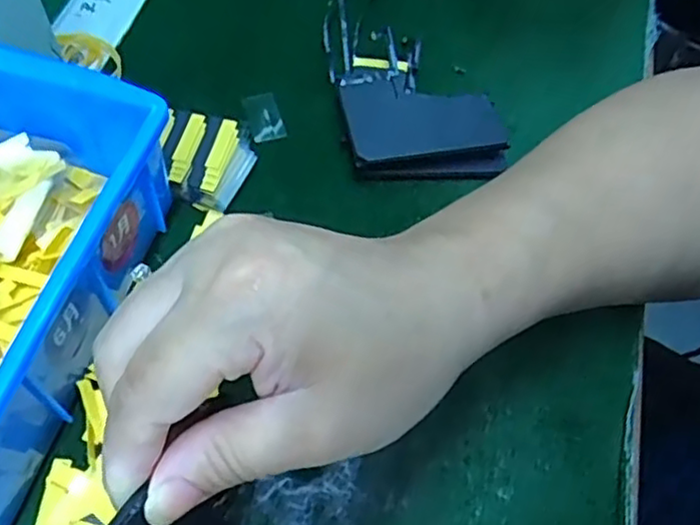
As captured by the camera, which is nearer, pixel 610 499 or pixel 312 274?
pixel 312 274

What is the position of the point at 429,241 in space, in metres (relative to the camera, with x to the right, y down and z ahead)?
(0.024, -0.006, 0.200)

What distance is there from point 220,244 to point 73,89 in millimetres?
147

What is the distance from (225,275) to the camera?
6.29 inches

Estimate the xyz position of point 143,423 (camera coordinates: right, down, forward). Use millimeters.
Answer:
(-51, 40, 162)

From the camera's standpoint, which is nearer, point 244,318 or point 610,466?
point 244,318

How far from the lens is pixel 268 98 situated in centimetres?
36.6

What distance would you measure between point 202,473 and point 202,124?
20.8cm

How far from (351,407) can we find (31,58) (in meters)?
0.209

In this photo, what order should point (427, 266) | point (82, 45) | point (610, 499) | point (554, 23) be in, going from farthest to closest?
1. point (554, 23)
2. point (82, 45)
3. point (610, 499)
4. point (427, 266)

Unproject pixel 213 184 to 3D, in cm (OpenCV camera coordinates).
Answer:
(-6.5, -3.7, 31.9)

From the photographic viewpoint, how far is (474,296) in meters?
0.191

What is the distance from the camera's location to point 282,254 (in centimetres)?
16.4

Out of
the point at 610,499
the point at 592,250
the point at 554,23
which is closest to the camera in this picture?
the point at 592,250

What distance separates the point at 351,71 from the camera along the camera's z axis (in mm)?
366

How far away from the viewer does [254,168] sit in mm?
333

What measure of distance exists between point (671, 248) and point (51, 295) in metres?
0.219

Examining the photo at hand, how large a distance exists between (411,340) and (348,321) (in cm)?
1.8

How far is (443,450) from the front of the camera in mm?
262

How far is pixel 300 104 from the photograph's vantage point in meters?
0.358

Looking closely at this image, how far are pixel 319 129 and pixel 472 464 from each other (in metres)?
0.183

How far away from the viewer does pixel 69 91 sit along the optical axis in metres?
0.274

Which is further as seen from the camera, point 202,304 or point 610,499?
point 610,499
